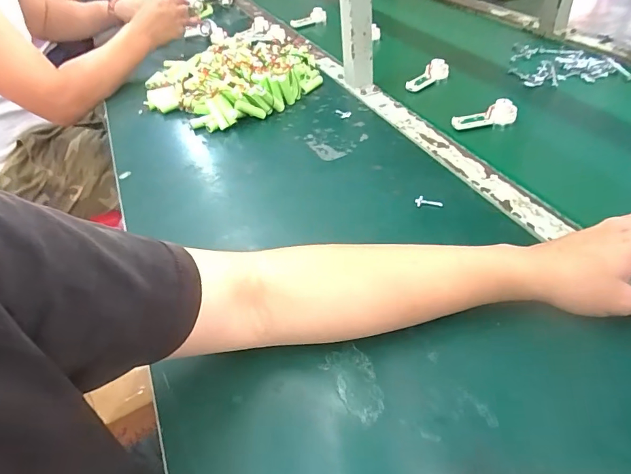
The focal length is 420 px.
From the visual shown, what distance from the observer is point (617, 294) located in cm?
33.8

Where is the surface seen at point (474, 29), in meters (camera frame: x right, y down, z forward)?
(0.377, -0.490, 0.997)

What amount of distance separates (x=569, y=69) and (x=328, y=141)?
0.464m

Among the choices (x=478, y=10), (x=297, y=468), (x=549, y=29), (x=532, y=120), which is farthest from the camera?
(x=478, y=10)

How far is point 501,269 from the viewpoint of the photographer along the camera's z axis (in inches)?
13.91

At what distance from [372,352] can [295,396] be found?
0.075 metres

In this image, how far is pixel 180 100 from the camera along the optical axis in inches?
28.87

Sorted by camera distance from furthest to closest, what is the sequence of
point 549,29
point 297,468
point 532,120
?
point 549,29
point 532,120
point 297,468

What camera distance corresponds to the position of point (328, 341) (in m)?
0.357

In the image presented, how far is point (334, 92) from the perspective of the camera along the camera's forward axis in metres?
0.736

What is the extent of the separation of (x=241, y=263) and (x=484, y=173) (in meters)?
0.346

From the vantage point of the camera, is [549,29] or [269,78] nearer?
[269,78]

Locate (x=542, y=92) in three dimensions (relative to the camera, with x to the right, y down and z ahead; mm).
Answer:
(376, -240, 694)

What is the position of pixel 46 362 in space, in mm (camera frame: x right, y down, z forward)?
(-143, 67, 228)

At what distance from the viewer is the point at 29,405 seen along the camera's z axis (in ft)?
0.746

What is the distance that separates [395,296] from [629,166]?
16.25 inches

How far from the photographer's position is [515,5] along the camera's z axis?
108.5cm

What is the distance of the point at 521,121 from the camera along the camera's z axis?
63.5 centimetres

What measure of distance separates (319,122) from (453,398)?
1.537 feet

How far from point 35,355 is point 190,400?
15.2cm

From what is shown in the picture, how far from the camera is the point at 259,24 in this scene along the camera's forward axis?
0.996 m

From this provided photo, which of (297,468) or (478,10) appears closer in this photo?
(297,468)

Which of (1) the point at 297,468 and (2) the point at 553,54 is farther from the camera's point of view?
(2) the point at 553,54
